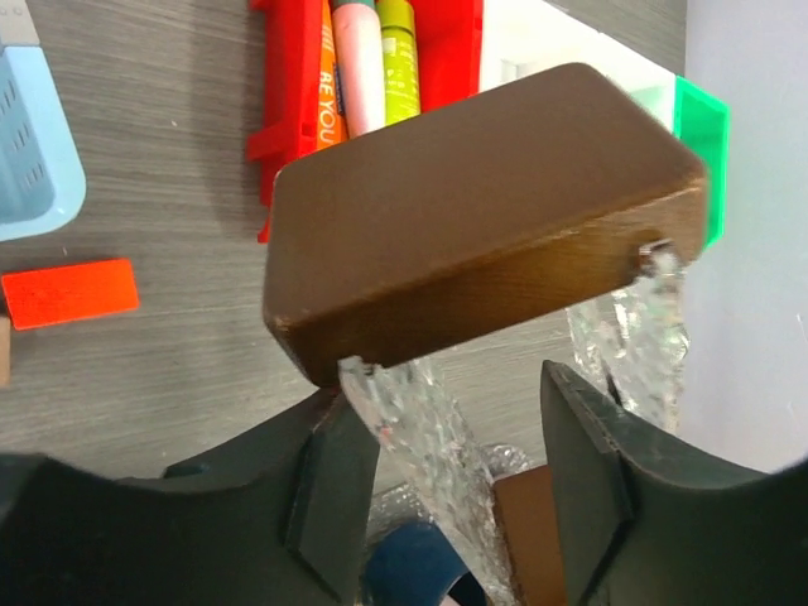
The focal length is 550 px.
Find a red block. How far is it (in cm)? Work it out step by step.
Pixel: (70, 293)
Edges: (66, 267), (75, 320)
Apparent span = sqrt((75 - 66)**2 + (320 - 267)**2) = 54 px
Actual span ~ 2.5 cm
Depth = focal length * actual span / apparent span = 550 * 2.5 / 54 = 25.5 cm
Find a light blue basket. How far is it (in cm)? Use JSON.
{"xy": [10, 182], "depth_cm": 25.2}
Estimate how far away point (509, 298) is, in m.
0.10
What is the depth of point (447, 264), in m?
0.09
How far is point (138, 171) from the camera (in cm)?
29.1
